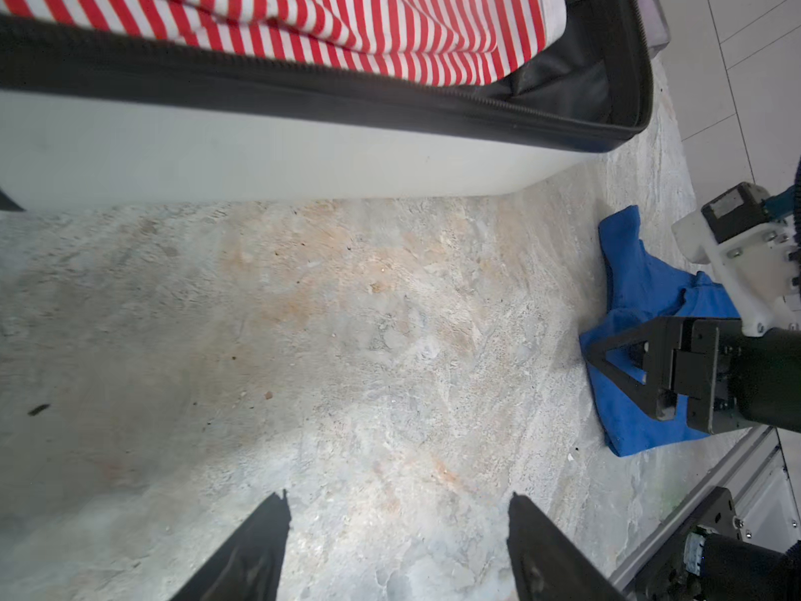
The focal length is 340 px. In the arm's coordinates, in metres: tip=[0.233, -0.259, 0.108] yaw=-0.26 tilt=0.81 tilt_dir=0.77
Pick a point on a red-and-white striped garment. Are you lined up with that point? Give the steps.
Red-and-white striped garment: pixel (432, 42)
Spot straight below the gripper: (306, 456)
Gap right in the image ≈ 0.047 m
Gap up in the image ≈ 0.216 m
Image right, in the arm's axes = (cos(yaw), sin(yaw)) = (cos(-0.26), sin(-0.26)) = (0.966, -0.257)
Image up, in the arm's axes = (-sin(yaw), cos(yaw)) = (0.257, 0.966)
Move = gap right × image right + gap up × image up = 0.047 × (0.966, -0.257) + 0.216 × (0.257, 0.966) = (0.101, 0.197) m
New position = tip + move = (0.233, -0.259) + (0.101, 0.197) = (0.334, -0.062) m
Distance to move = √(0.101² + 0.197²) = 0.221 m
Lined up (within 0.02 m)? 0.221 ≥ 0.02, so no
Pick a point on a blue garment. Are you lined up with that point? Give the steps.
Blue garment: pixel (650, 289)
Spot straight below the gripper: (306, 456)
Gap right in the image ≈ 0.364 m
Gap up in the image ≈ 0.133 m
Image right, in the arm's axes = (cos(yaw), sin(yaw)) = (cos(-0.26), sin(-0.26)) = (0.966, -0.257)
Image up, in the arm's axes = (-sin(yaw), cos(yaw)) = (0.257, 0.966)
Move = gap right × image right + gap up × image up = 0.364 × (0.966, -0.257) + 0.133 × (0.257, 0.966) = (0.386, 0.035) m
New position = tip + move = (0.233, -0.259) + (0.386, 0.035) = (0.619, -0.224) m
Distance to move = √(0.386² + 0.035²) = 0.388 m
Lined up (within 0.02 m)? 0.388 ≥ 0.02, so no
